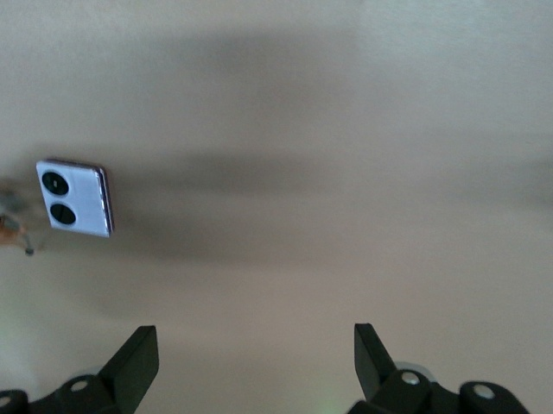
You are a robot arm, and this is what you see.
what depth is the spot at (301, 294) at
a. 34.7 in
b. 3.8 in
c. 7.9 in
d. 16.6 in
d
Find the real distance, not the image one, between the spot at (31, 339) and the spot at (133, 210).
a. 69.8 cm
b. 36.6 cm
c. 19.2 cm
b
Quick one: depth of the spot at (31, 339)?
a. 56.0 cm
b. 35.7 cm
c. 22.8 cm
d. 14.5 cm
a
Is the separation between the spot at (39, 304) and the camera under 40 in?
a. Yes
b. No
a
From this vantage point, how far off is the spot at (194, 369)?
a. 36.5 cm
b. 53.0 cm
b
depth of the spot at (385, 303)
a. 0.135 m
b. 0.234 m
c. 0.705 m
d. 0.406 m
d
